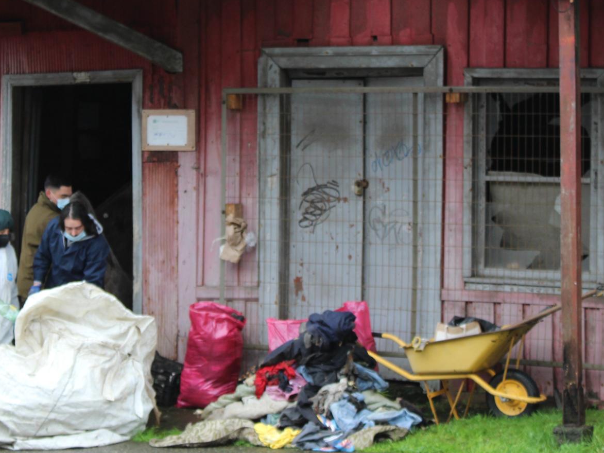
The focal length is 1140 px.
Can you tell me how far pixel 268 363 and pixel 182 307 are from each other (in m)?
1.42

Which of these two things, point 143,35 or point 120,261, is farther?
point 120,261

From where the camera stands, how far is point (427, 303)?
8.68 meters

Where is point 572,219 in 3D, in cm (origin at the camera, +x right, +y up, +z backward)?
(157, 4, -674)

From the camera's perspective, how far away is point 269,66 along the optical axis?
8.94 m

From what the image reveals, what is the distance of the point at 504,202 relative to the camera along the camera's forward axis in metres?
8.62

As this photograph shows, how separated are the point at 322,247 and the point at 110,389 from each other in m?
2.22

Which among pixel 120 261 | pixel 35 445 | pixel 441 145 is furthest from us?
pixel 120 261

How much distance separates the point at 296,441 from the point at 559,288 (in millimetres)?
2311

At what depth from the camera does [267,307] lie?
899cm

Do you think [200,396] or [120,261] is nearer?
[200,396]

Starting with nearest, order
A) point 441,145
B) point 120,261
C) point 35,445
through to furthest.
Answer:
point 35,445 < point 441,145 < point 120,261

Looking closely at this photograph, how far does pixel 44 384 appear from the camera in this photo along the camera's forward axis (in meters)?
7.37

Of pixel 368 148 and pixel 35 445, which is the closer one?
pixel 35 445

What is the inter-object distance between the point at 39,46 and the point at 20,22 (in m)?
0.27

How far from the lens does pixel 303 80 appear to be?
9163mm

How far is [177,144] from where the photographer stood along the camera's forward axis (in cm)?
918

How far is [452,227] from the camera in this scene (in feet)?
28.3

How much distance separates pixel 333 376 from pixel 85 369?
5.44 ft

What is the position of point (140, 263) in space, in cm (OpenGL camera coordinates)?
(-133, -30, -937)

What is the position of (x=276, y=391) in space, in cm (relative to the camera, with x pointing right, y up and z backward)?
(-18, -113, -786)

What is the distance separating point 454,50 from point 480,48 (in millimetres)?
193

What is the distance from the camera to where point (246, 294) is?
9056mm
